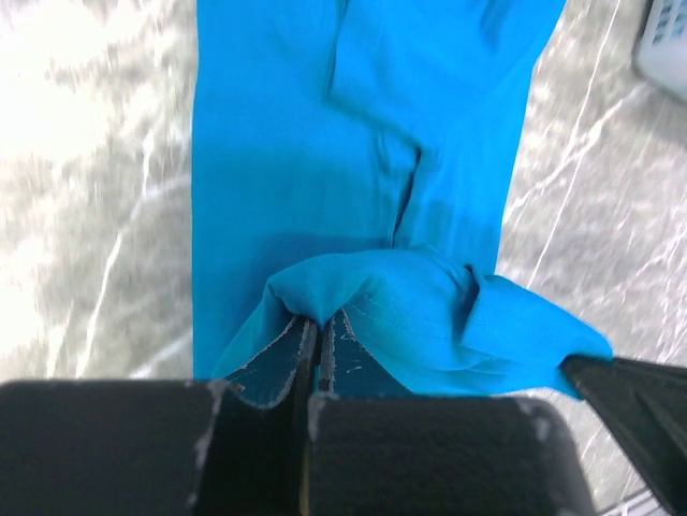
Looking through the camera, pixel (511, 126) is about 11.1 inches away.
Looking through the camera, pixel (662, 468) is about 7.7 inches away.
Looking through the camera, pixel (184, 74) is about 7.5 inches away.
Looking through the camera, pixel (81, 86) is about 6.8 inches away.
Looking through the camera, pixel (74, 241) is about 7.3 inches away.
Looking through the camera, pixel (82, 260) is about 7.4 inches away.
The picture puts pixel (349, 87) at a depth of 8.5 inches.
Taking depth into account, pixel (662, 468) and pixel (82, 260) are 11.3 inches apart.
